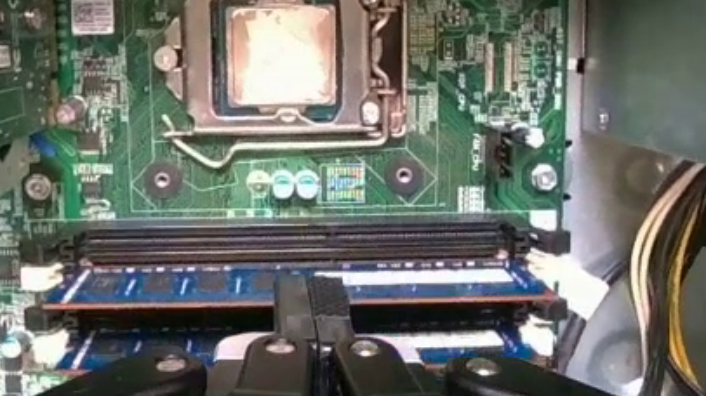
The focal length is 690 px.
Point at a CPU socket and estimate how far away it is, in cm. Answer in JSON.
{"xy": [280, 59], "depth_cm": 20.5}
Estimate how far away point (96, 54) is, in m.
0.211
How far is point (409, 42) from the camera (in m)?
0.209
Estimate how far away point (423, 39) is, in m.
0.209
